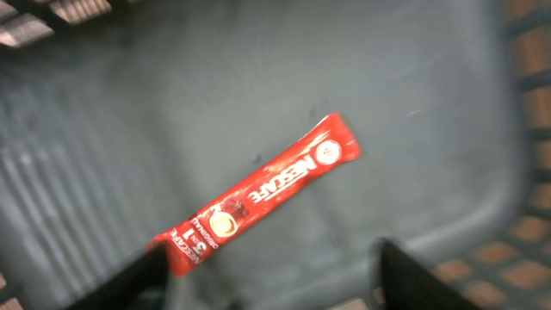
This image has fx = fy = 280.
how far is it the surface at column 409, row 138 to the surface at column 407, row 65
4.8 centimeters
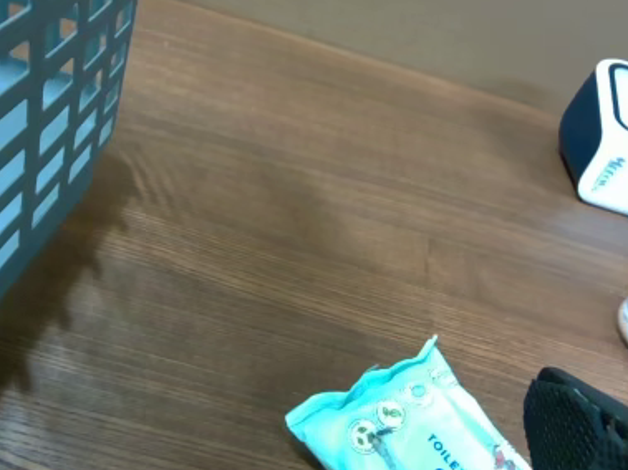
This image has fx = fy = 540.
how far is it the surface at column 143, row 227 to the surface at column 226, row 330
8.7 centimeters
